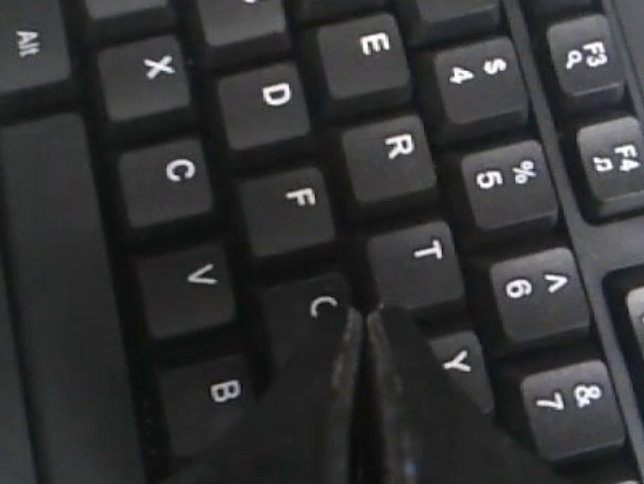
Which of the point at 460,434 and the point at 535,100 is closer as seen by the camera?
the point at 460,434

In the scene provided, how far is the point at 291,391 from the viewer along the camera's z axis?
90 millimetres

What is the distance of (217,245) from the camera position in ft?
0.44

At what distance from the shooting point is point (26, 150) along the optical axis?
0.14m

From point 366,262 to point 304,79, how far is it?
34 mm

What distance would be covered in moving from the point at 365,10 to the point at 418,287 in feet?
0.16

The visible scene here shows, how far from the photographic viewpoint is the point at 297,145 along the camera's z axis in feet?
0.44

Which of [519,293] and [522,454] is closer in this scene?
[522,454]

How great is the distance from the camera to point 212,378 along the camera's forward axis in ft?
0.43

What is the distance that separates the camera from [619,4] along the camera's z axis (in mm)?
137

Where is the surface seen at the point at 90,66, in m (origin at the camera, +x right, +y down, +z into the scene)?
(-0.040, -0.031, 0.139)

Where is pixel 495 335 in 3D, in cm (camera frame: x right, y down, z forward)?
(2.9, 1.5, 13.0)

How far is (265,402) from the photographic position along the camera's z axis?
8.8cm

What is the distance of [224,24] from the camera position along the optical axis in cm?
13.7

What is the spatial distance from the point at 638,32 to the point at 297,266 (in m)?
0.07

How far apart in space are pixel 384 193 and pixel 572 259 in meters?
0.03

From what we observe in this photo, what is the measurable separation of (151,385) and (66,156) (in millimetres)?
41

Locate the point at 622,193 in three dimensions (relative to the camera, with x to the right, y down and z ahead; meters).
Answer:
(0.050, -0.008, 0.131)

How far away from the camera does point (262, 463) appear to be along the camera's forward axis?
0.243 ft

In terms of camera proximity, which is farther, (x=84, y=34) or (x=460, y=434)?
(x=84, y=34)
